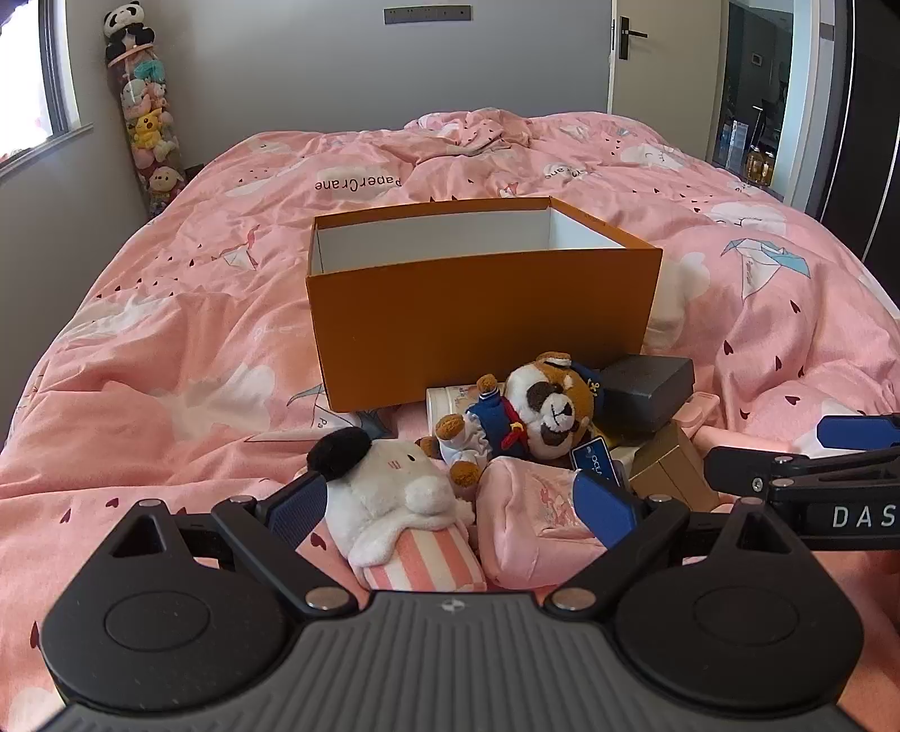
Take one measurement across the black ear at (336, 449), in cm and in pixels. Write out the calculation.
Actual size: about 2.1 cm
Edges: (325, 436), (352, 468)
Size in pixels = sqrt((352 - 325)^2 + (468 - 436)^2) = 42 px
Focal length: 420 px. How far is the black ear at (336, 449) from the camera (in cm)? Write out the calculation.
Depth = focal length * actual size / size in pixels = 420 * 2.1 / 42 = 21.0 cm
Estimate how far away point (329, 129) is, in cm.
182.0
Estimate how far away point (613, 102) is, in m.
1.799
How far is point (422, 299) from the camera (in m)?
0.300
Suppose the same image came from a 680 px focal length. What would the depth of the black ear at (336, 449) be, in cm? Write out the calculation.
Depth = focal length * actual size / size in pixels = 680 * 2.1 / 42 = 34.0 cm
